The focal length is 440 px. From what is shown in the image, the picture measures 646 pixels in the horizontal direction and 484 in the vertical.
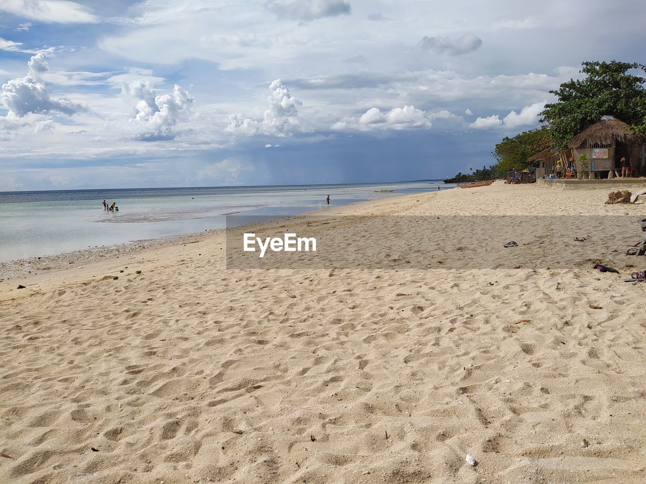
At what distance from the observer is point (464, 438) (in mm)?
2572

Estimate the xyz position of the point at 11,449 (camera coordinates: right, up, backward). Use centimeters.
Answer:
(-192, -128, -269)

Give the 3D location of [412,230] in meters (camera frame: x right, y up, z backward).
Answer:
(2.35, 0.31, -11.44)

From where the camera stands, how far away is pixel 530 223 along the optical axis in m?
10.5

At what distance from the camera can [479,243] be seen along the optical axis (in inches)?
336

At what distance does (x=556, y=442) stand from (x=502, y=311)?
2349 mm

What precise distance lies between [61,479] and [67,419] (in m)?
0.69

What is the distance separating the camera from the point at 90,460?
256cm

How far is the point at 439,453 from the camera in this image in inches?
96.3

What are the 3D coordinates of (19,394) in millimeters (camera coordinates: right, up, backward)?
(-2409, -1211, -3453)

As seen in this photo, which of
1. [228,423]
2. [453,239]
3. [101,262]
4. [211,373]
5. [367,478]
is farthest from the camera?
[101,262]

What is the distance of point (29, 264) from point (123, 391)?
37.0 ft

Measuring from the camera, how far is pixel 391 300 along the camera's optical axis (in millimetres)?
5438

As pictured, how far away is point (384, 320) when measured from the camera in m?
4.77

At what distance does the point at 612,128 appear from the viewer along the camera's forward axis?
23.3m

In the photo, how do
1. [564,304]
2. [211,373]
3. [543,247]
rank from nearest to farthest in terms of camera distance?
[211,373], [564,304], [543,247]

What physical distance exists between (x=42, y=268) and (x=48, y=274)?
3.63 feet

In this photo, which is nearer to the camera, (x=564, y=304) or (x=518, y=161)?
(x=564, y=304)

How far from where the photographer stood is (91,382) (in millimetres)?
3611

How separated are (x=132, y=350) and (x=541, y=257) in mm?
6011

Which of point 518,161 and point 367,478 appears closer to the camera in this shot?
point 367,478

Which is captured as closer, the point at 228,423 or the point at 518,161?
the point at 228,423

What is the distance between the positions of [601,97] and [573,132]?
268cm
